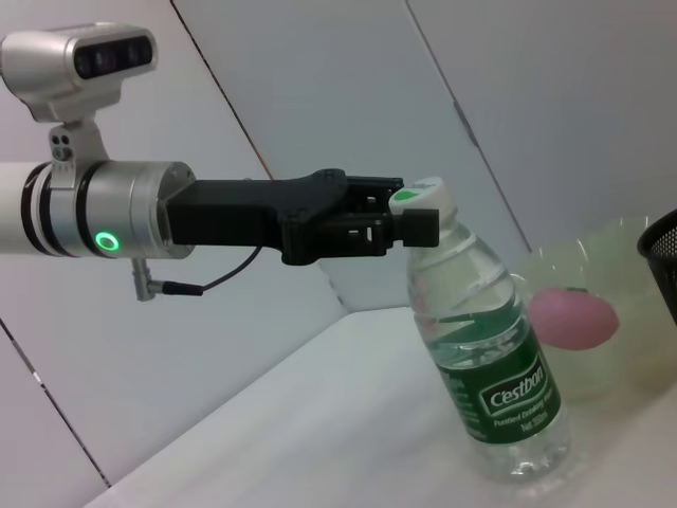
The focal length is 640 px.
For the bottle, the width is six centimetres.
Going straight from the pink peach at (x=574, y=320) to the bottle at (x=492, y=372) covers thirteen centimetres.
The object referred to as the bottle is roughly eighteen centimetres long.
